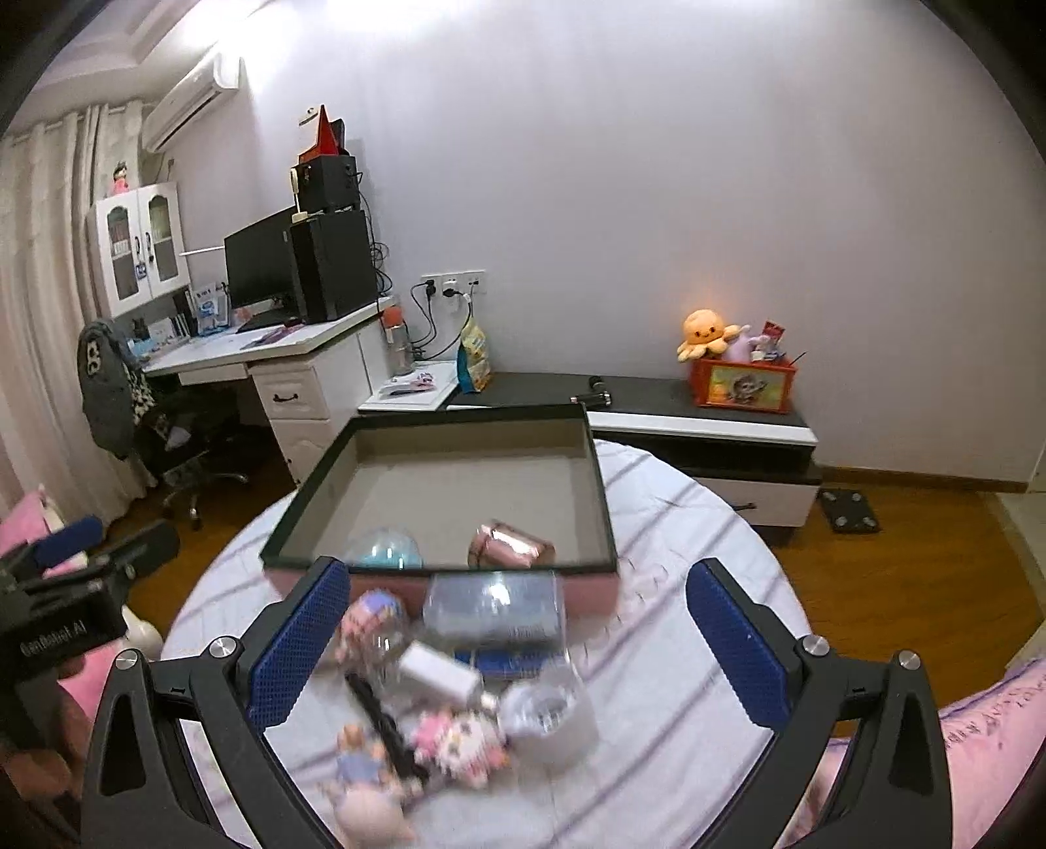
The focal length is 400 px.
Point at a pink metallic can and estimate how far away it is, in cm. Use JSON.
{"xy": [499, 546], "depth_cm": 28.5}
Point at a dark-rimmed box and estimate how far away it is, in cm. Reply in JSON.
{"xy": [433, 475], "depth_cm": 44.1}
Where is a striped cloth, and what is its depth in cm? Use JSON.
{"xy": [680, 744], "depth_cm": 18.0}
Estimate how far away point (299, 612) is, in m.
0.078
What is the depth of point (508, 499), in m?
0.400
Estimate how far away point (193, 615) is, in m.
0.270
